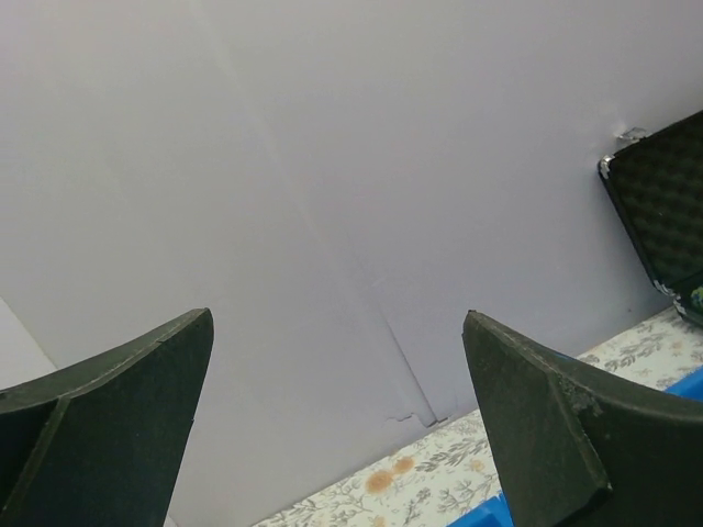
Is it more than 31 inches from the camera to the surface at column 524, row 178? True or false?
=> false
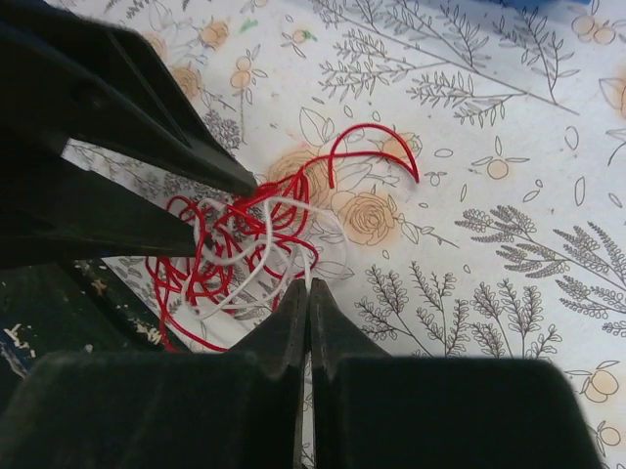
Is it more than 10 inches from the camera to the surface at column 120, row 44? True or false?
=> false
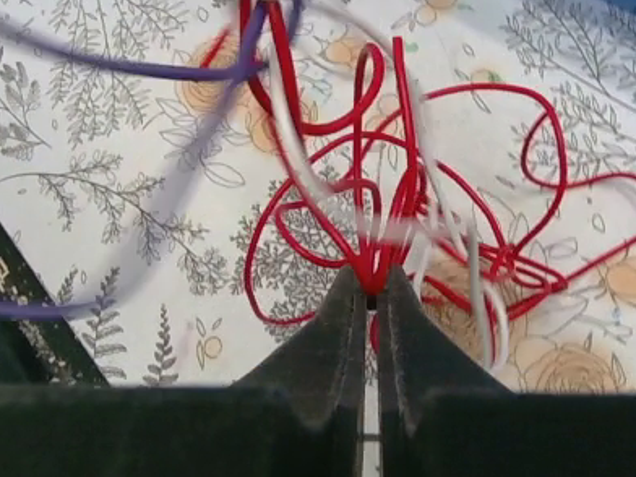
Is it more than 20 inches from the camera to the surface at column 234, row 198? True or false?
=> false
